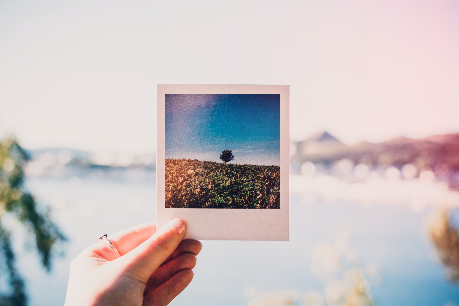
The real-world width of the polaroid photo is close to 9.3cm.
